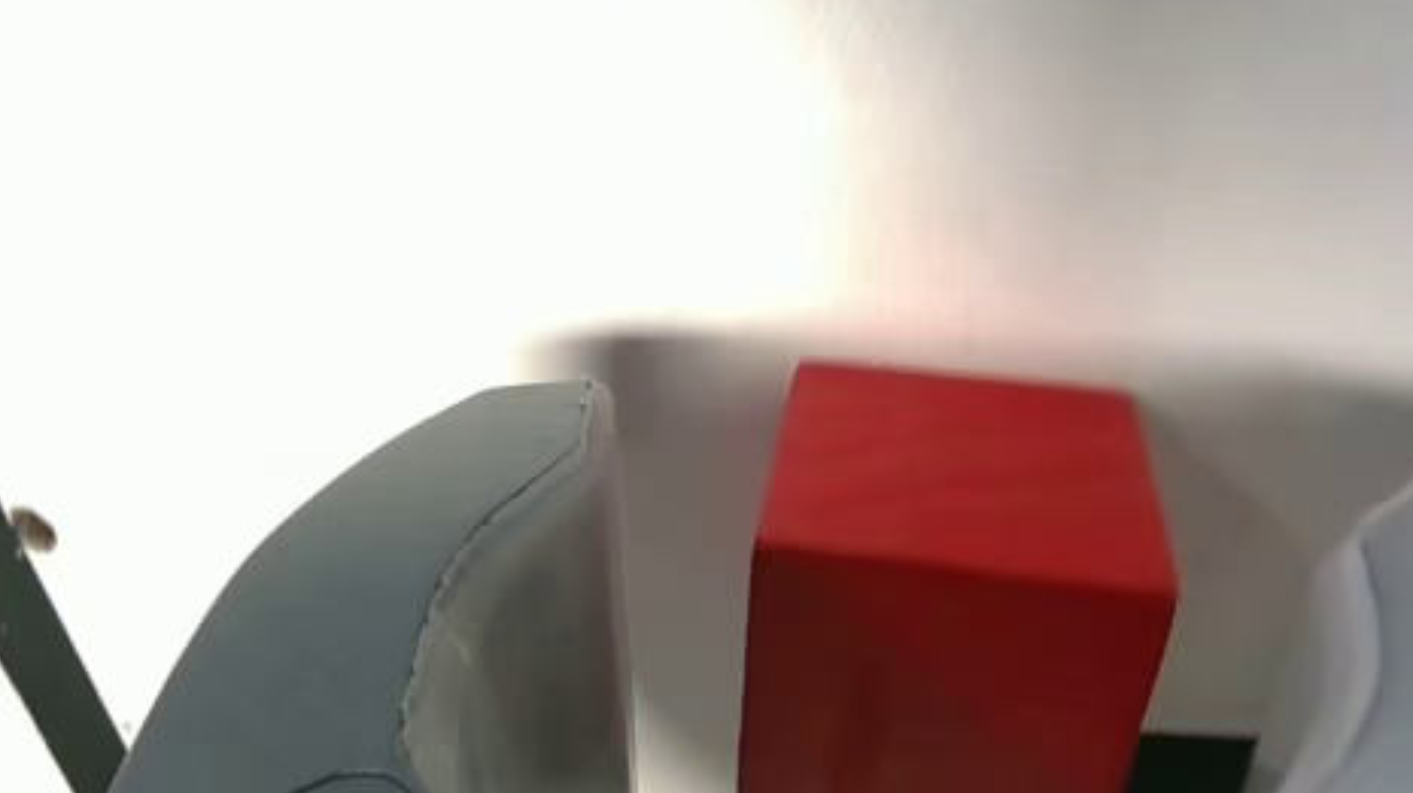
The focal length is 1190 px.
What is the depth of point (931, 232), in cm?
13.5
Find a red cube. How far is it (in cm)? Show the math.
Location: (964, 590)
Opposite edges: (753, 572), (1163, 645)
Apparent size = sqrt((1163 - 753)**2 + (645 - 572)**2) = 416 px
Actual size ~ 3.8 cm
Depth = focal length * actual size / apparent size = 1190 * 3.8 / 416 = 10.9 cm
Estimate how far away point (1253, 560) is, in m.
0.147
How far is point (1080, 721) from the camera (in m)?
0.114
